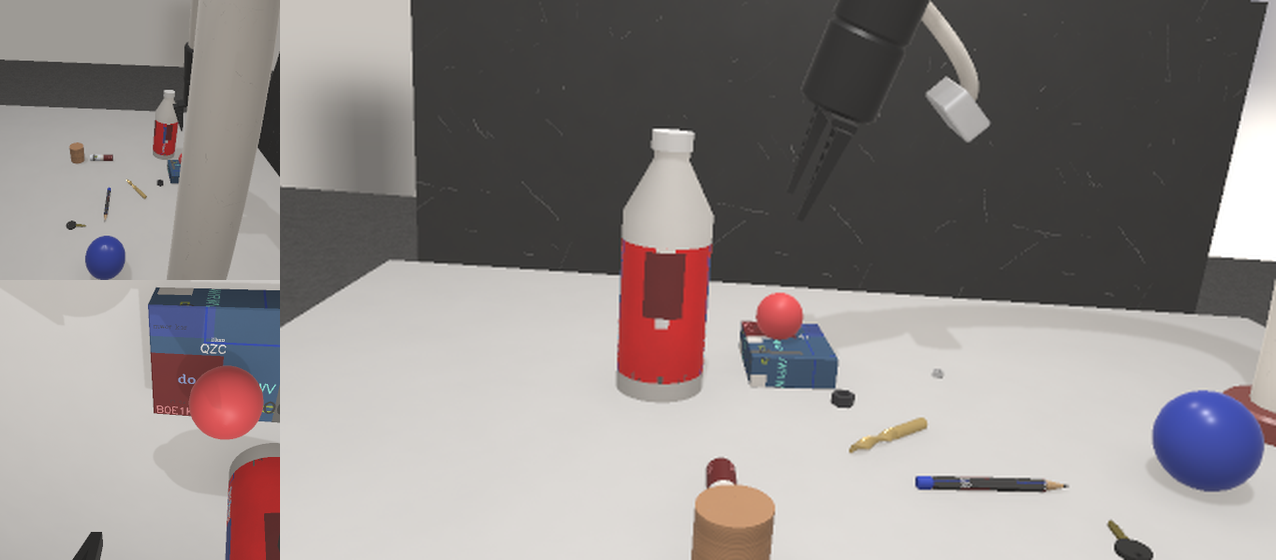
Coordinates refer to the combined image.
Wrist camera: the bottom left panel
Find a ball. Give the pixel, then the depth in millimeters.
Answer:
(226, 403), 185 millimeters

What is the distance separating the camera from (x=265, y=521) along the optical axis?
0.719 feet

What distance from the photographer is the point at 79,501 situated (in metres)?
0.362

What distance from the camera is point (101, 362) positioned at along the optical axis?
261mm

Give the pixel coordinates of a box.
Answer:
(233, 338)

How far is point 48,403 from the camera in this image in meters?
0.293

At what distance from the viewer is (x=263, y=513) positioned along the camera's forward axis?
0.225 meters

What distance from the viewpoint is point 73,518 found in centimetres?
38.2

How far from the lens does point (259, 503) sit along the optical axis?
0.233m

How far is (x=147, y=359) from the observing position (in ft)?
0.825

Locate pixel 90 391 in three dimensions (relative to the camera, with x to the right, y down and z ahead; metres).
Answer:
(-0.036, -0.020, 0.277)
